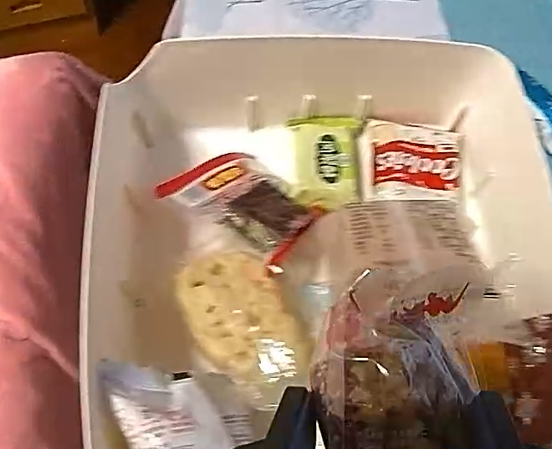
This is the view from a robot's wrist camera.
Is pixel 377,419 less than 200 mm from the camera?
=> Yes
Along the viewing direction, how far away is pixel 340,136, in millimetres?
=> 346 mm
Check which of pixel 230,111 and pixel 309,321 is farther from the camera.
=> Pixel 230,111
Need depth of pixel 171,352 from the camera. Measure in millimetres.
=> 296 mm
